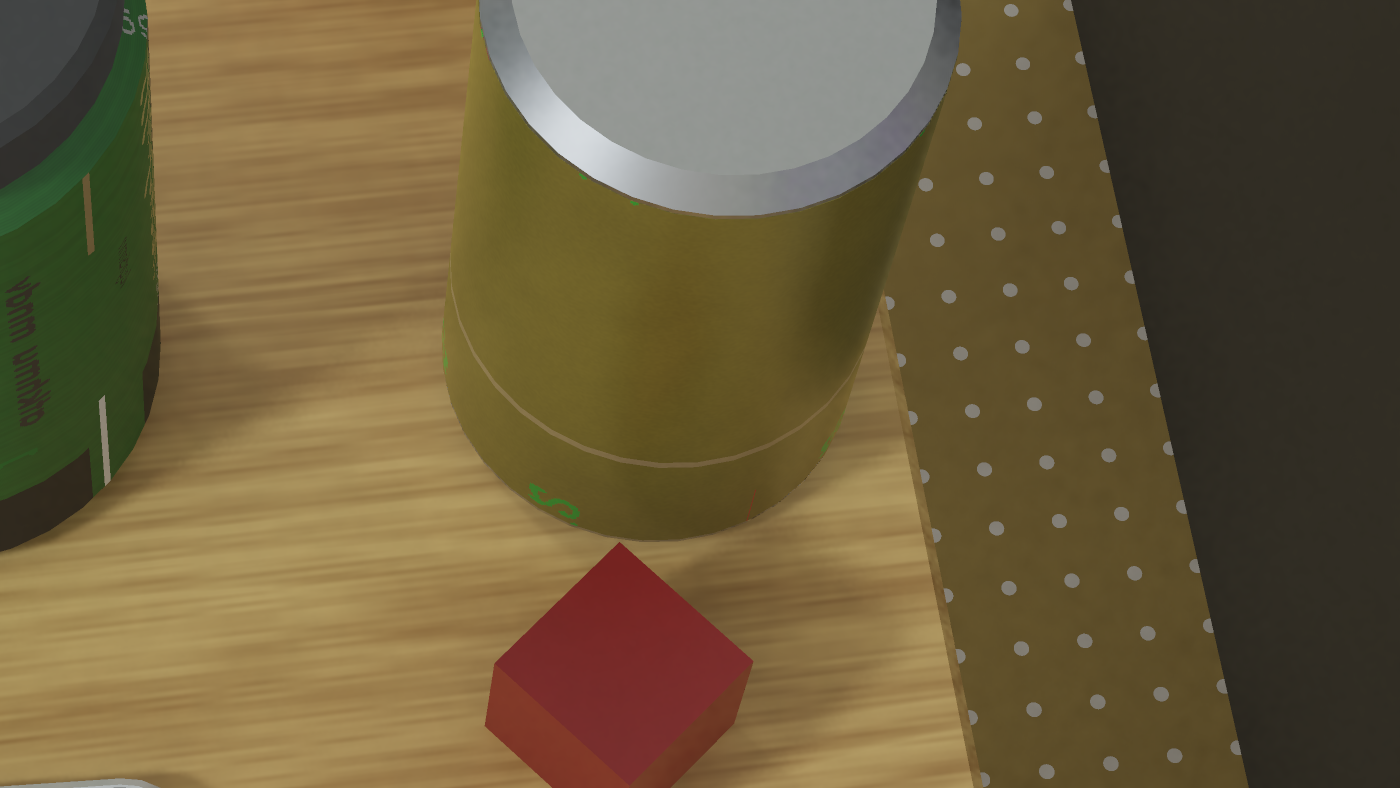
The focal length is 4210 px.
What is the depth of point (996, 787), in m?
1.60
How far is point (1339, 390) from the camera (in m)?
1.44
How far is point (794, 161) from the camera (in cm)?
55.8
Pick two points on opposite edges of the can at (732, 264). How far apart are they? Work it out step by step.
Real size ≈ 6.5 cm
Edges: (452, 235), (886, 280)
Size in pixels = sqrt((886 - 452)^2 + (280 - 235)^2) = 436 px
